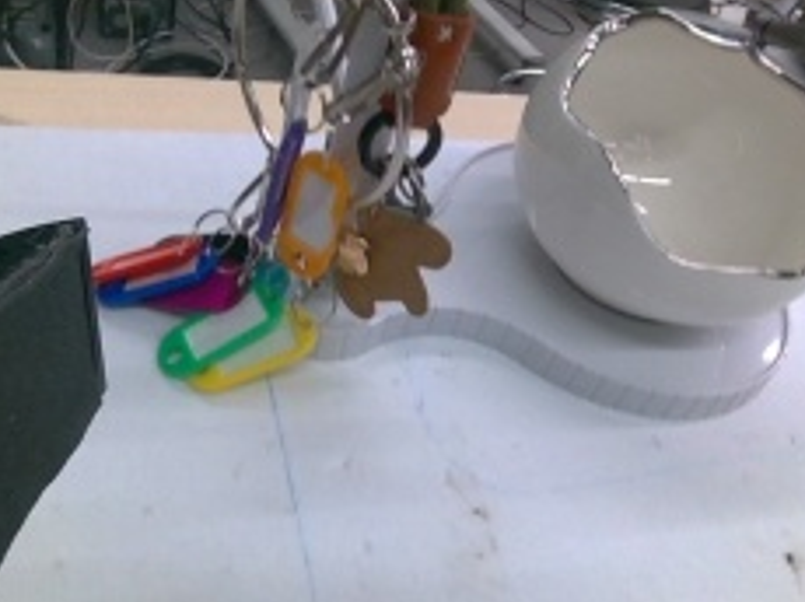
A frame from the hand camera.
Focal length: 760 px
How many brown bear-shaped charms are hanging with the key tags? There is one brown bear-shaped charm.
From the camera, how far is the white egg-shaped bowl at pixel 691,166? Give it in centimeters. 36.5
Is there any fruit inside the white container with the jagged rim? No, it's empty.
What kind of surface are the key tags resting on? A white tabletop.
